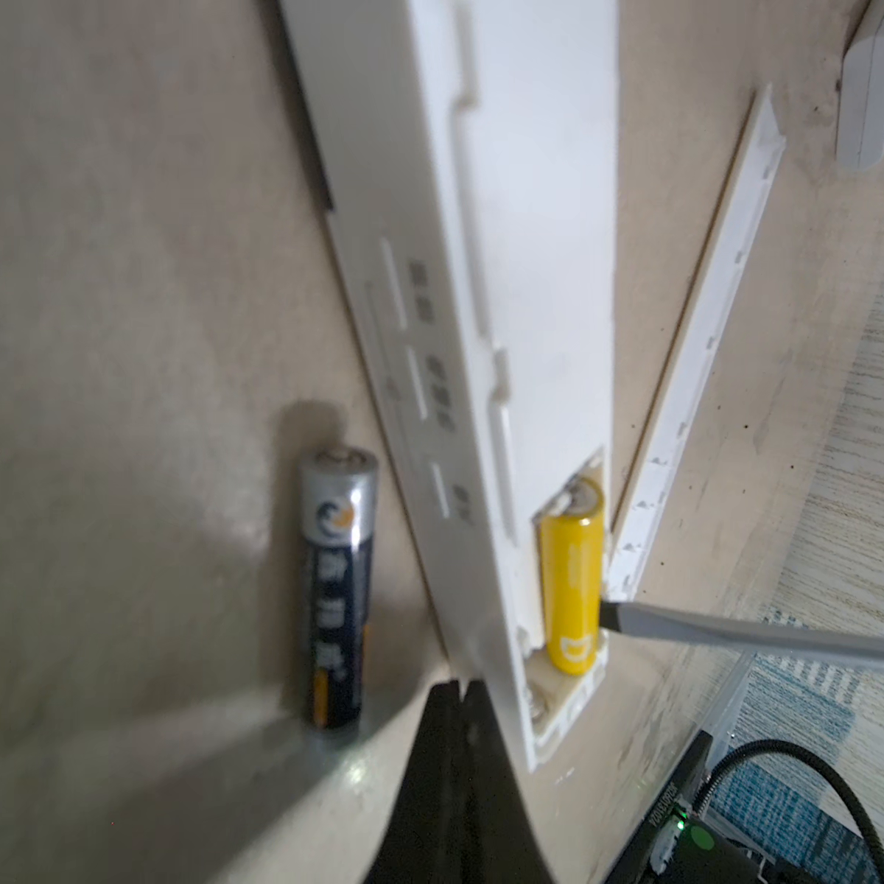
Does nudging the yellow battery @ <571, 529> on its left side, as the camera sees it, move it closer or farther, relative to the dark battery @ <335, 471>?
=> farther
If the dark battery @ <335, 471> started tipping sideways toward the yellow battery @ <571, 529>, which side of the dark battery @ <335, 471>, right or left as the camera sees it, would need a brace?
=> right
